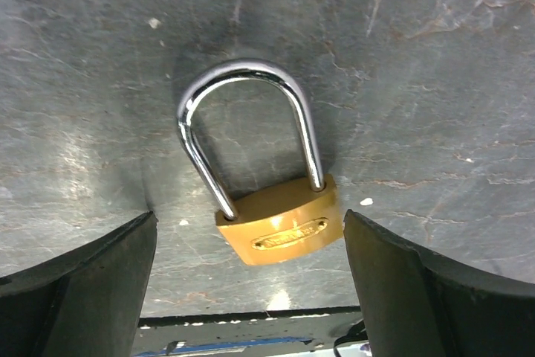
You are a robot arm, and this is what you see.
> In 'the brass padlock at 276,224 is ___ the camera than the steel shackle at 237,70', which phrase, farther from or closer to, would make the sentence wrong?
closer to
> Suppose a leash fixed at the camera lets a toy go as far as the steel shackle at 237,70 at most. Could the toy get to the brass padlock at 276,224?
no
